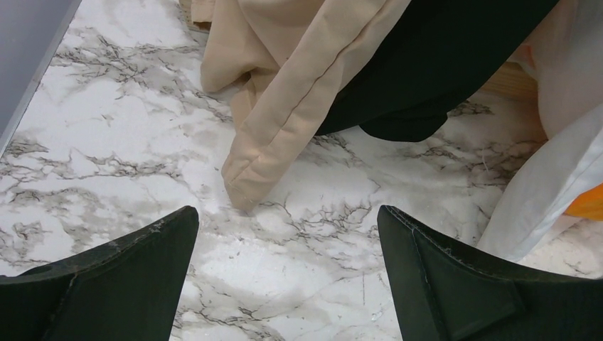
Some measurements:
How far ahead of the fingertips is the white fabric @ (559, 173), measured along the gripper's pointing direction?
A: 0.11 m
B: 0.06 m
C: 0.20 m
B
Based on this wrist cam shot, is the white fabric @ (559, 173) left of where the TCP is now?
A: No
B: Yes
A
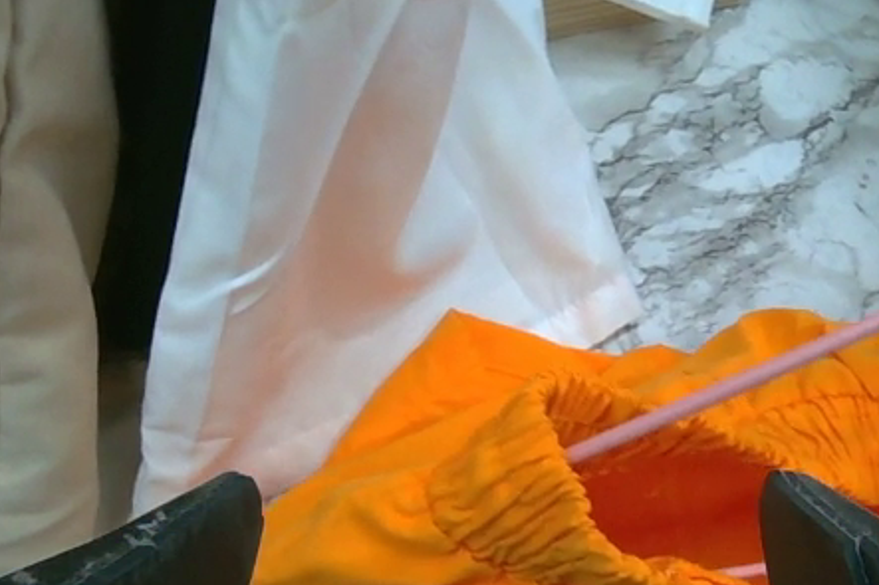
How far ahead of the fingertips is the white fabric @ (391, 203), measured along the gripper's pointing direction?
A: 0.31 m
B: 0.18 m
B
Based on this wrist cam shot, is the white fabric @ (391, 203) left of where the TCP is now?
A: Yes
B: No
A
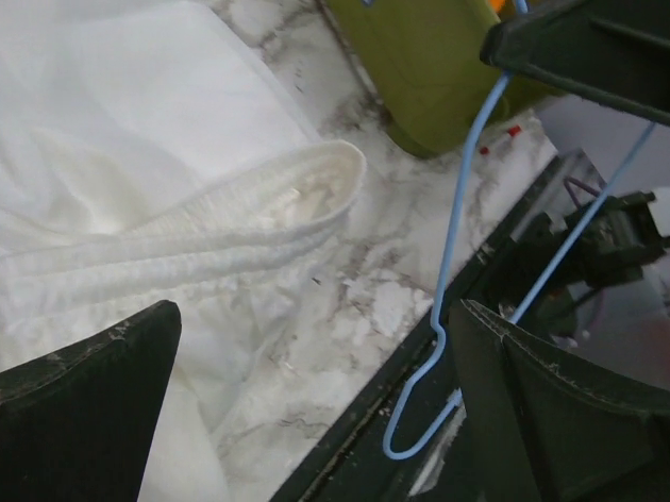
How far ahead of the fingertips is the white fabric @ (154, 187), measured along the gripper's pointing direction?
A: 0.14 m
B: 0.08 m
A
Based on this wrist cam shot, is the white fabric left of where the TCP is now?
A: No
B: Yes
B
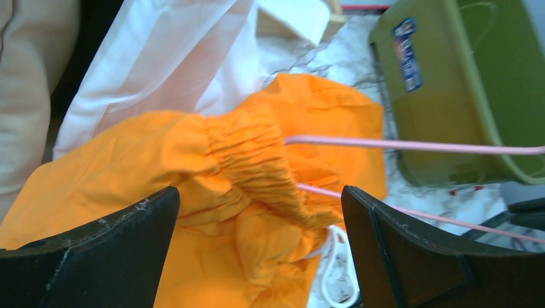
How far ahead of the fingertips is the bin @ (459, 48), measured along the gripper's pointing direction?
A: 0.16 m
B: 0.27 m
B
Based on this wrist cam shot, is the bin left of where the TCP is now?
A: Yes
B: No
B
